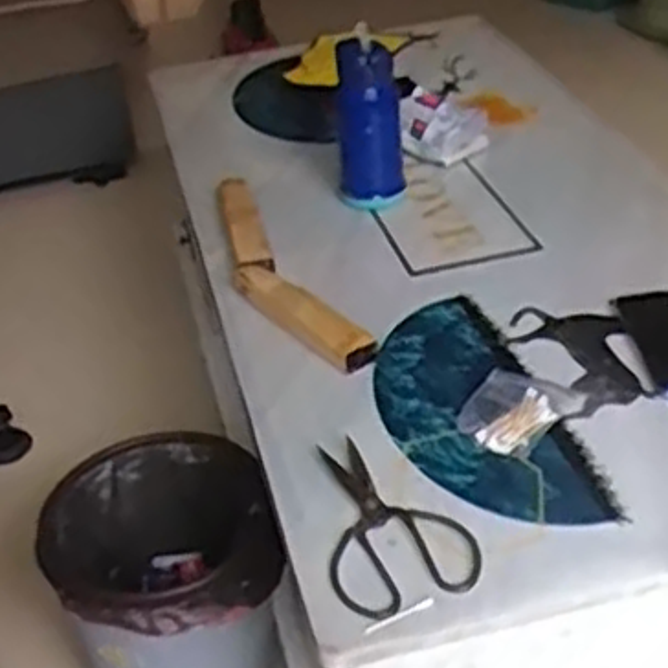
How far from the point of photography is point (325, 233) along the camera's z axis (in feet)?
4.481

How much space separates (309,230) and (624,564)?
0.650 metres

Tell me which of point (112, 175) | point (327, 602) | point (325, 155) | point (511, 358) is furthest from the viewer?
point (112, 175)

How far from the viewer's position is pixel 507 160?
4.817 feet

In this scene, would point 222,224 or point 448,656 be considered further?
point 222,224

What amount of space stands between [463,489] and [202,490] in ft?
1.336

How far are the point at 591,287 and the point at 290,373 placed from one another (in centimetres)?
34.3

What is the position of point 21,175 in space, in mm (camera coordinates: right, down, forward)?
(-687, -349, 2368)

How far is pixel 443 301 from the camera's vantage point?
1183 mm

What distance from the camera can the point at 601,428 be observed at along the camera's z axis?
991 mm

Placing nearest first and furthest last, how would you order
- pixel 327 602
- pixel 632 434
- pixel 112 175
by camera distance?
1. pixel 327 602
2. pixel 632 434
3. pixel 112 175

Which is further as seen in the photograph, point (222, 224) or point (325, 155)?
point (325, 155)

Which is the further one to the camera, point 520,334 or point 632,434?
point 520,334

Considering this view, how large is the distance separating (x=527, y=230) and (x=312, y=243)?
26.1cm

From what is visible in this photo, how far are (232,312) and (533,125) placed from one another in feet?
1.958

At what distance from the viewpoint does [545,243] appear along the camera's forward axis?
1.285 metres

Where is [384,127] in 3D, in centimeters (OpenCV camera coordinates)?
(6.2, -25.5, 134.5)

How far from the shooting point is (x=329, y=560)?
2.855 ft

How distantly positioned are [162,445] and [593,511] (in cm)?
50.0

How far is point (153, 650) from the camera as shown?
44.78 inches

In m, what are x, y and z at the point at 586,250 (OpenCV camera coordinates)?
(0.285, -0.095, 1.249)

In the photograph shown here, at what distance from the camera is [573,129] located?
1.540 meters

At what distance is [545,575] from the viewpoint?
854 millimetres
